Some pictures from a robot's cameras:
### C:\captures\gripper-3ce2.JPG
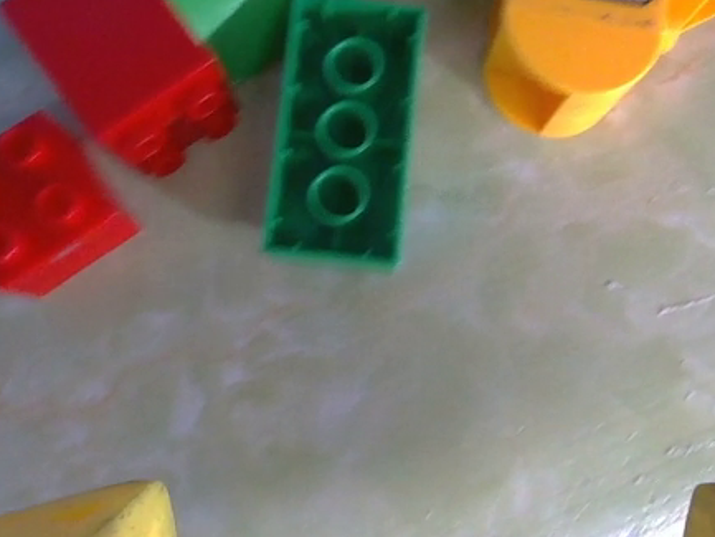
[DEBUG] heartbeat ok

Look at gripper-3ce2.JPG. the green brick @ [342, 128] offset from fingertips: 2.2 cm left / 2.6 cm up / 8.5 cm forward
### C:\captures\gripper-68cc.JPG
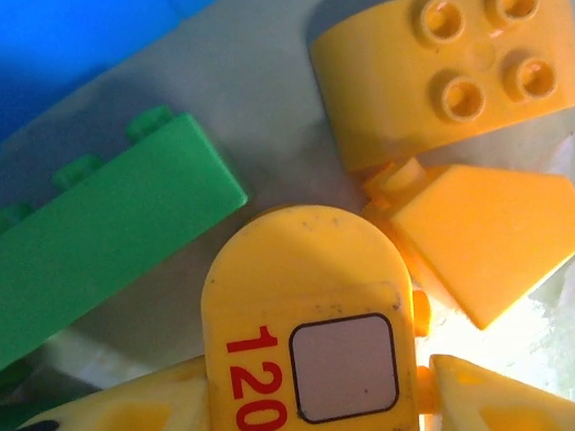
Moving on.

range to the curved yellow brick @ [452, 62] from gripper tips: 6.7 cm
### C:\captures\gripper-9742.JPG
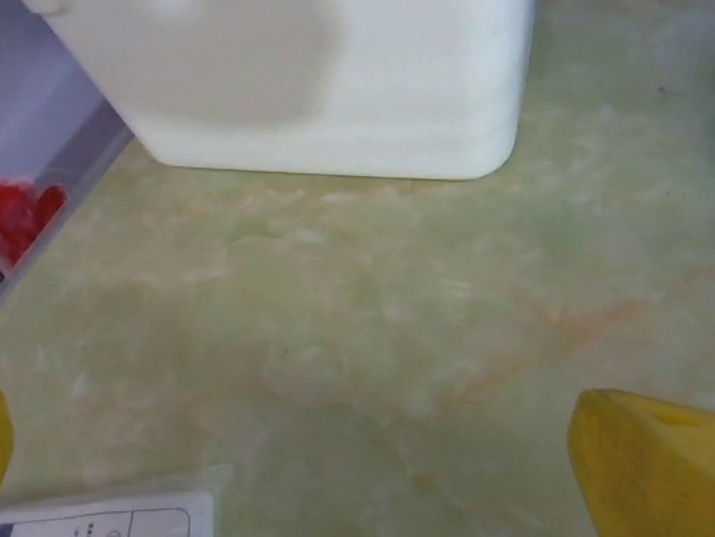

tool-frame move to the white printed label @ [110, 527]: 5.5 cm left / 10.1 cm down / 3.4 cm forward
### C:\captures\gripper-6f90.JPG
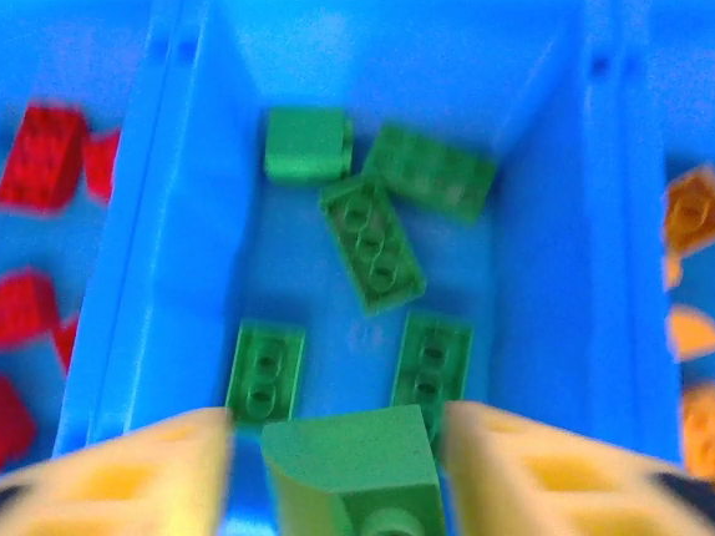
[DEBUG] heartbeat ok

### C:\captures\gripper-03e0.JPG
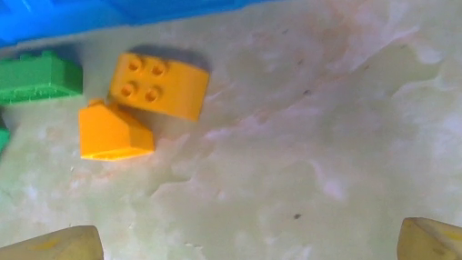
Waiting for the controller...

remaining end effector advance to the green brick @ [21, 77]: 13.4 cm
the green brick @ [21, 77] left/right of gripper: Left
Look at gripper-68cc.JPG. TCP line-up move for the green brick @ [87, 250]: 4.1 cm left / 3.1 cm up
